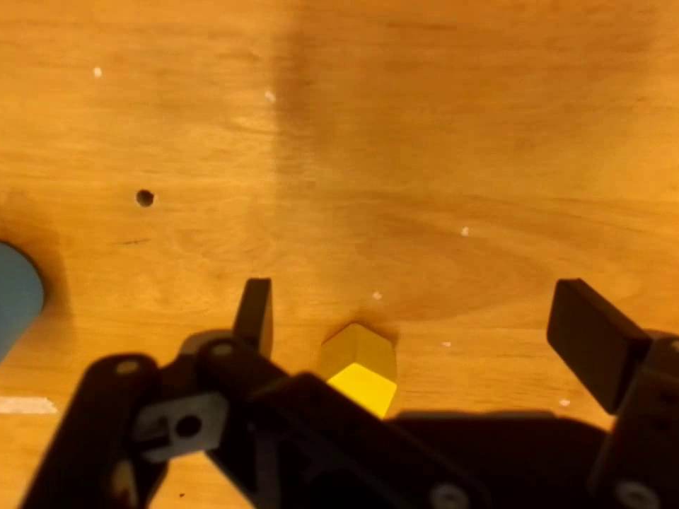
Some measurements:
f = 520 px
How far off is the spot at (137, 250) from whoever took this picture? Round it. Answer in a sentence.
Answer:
Along the camera's viewing axis, the spot at (137, 250) is 29 cm out.
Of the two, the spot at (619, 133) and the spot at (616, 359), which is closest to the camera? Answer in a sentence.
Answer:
Comparing how far the spot at (619, 133) and the spot at (616, 359) are from the camera, the nearer is the spot at (616, 359).
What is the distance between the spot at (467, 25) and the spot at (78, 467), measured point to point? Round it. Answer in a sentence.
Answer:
In the real scene, the spot at (467, 25) and the spot at (78, 467) are separated by 24 cm, point to point.
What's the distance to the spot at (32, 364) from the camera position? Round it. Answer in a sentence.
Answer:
In this image, the depth of the spot at (32, 364) is roughly 31 cm.
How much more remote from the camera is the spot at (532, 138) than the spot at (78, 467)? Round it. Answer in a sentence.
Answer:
Measured from the camera, the spot at (532, 138) sits behind the spot at (78, 467) by 19 cm.
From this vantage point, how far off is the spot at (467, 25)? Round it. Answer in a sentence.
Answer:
The picture puts the spot at (467, 25) at a depth of 25 cm.
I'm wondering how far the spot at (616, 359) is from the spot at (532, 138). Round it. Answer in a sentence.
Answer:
The segment joining the spot at (532, 138) and the spot at (616, 359) has a length of 16 cm.
